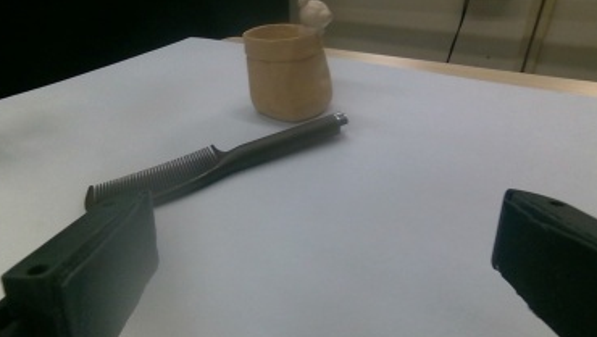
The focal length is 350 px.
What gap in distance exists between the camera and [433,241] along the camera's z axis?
20.6 centimetres

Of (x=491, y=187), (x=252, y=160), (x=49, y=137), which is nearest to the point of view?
(x=491, y=187)

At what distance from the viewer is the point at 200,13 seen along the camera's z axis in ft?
3.003

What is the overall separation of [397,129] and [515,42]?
126.0 cm

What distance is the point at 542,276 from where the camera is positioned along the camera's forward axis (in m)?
0.078

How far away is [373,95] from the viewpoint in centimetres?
38.2

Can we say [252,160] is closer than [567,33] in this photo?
Yes

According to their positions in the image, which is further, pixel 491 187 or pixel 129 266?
pixel 491 187

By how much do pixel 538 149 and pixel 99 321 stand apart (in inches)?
12.31

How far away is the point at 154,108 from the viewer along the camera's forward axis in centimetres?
40.3

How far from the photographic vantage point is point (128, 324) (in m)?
0.174

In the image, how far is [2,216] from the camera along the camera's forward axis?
0.834 feet

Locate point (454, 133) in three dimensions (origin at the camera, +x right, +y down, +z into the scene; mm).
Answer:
(135, -31, 306)

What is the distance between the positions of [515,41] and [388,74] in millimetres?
1142

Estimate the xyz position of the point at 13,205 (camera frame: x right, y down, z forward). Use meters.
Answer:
(-0.222, 0.029, 0.265)

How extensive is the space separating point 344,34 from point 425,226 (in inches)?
64.32

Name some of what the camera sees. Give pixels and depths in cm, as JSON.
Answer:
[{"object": "comb", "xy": [208, 163], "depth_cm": 27.9}]

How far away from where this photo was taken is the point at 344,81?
42.4 cm
